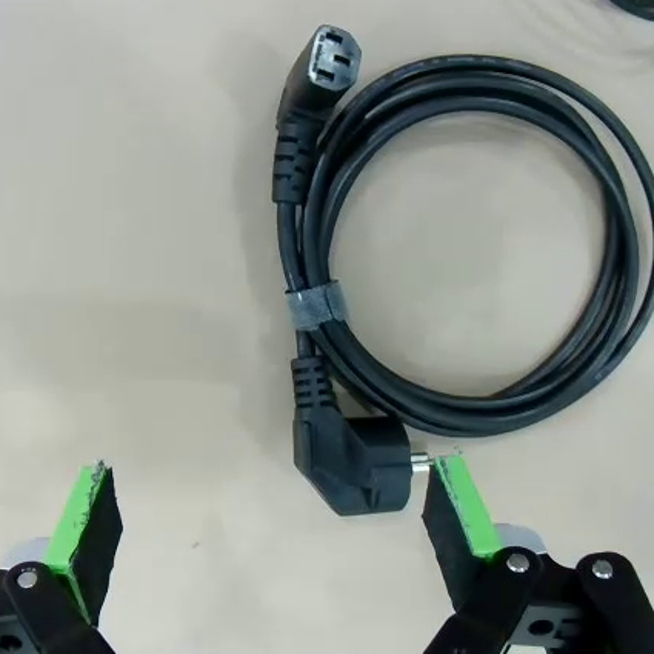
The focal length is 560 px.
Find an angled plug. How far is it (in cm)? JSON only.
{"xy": [356, 471], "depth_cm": 18.9}
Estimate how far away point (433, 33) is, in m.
0.192
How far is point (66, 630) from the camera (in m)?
0.079
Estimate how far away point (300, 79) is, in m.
0.164
